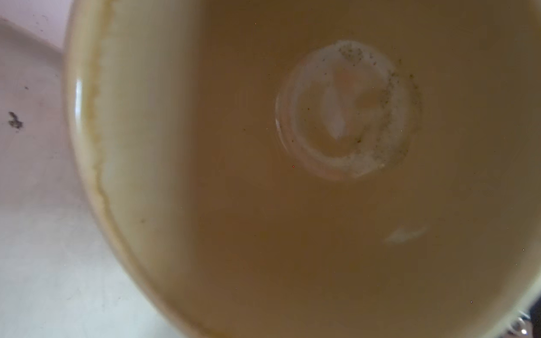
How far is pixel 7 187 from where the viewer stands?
0.467ft

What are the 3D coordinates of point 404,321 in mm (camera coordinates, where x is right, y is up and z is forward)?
(30, -31, 64)

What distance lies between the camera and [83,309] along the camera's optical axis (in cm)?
16.6

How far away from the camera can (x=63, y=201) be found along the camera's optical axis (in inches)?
6.54

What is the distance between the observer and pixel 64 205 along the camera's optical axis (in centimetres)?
16.6

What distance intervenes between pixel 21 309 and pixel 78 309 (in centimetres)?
2.8

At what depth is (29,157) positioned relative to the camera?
154 mm

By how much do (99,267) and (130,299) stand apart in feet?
0.106

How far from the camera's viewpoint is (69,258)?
0.537 ft

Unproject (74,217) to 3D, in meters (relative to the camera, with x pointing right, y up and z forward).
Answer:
(-0.111, -0.025, 0.171)

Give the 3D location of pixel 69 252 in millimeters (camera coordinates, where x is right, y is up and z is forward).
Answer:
(-109, -42, 164)

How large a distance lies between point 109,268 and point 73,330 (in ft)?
0.112

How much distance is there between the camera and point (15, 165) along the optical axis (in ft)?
0.481

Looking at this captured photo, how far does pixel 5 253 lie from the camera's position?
5.41 inches

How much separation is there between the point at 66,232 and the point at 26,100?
0.226 ft

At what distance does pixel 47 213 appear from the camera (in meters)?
0.157
